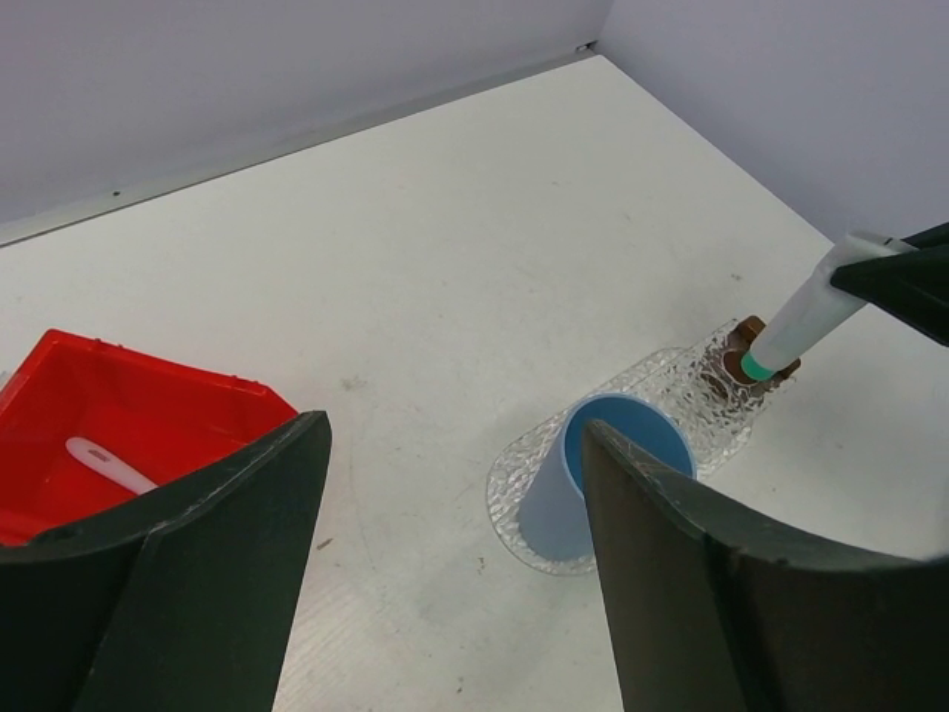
Query: Give the along-axis distance from the fingertip plane to the pale tube at (810, 309). Answer in mm. Leave out the unit.
Result: 212
Query: Along the approach axis only, how far from the fingertips to the bin at (132, 408)? Answer in mm. Leave out the unit.
Result: 149
Query: Is the block at (736, 353) leftwards compared to the claw? Reply YES or NO.
Result: NO
Query: The pale tube at (810, 309), left or right of the fingertips, and how much? Answer in mm.
Result: right: 243
Query: From the fingertips, how far forward (along the gripper axis) is the block at (736, 353)? Answer in mm. Leave out the unit.
Result: 239
Query: Does the bin at (132, 408) lie on the left-hand or right-hand side of the gripper?
Result: left
